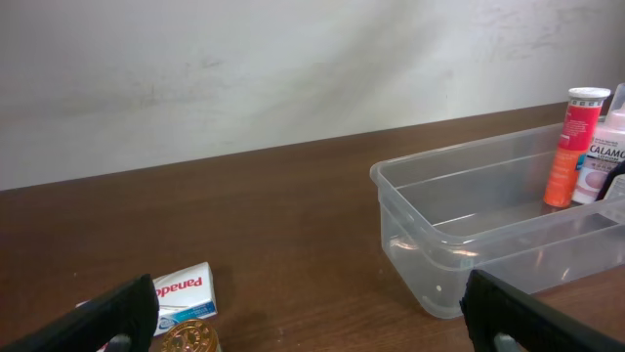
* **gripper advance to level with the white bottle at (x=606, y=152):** 25.3 cm
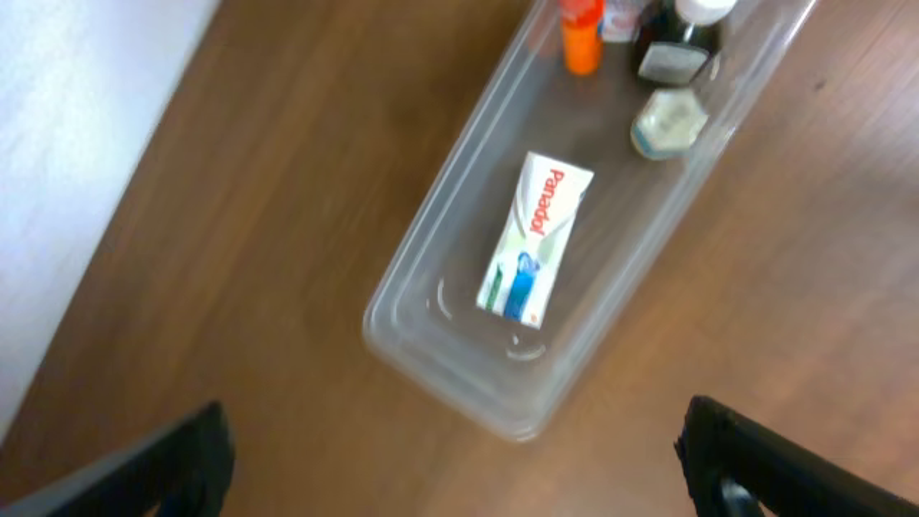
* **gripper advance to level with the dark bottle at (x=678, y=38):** 24.1 cm
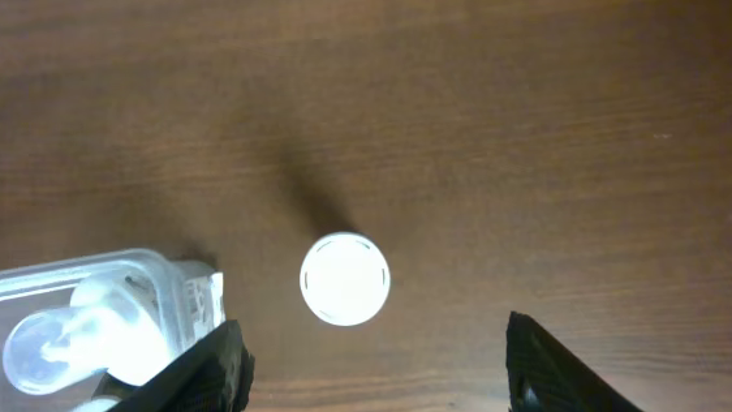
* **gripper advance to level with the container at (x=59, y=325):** 5.8 cm
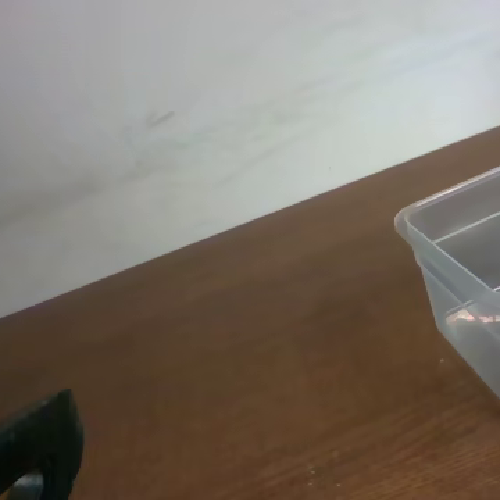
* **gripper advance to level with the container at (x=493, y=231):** 23.7 cm
